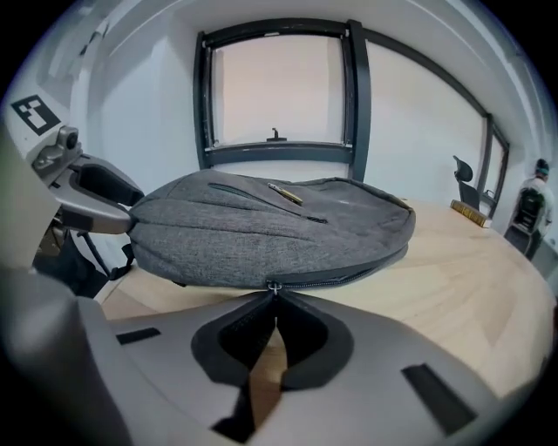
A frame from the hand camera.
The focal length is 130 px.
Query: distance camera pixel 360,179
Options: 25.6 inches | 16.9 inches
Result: 25.6 inches
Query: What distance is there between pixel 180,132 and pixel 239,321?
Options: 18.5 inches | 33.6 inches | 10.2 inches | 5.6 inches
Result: 33.6 inches
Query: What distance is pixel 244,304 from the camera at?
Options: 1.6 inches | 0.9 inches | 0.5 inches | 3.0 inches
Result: 3.0 inches
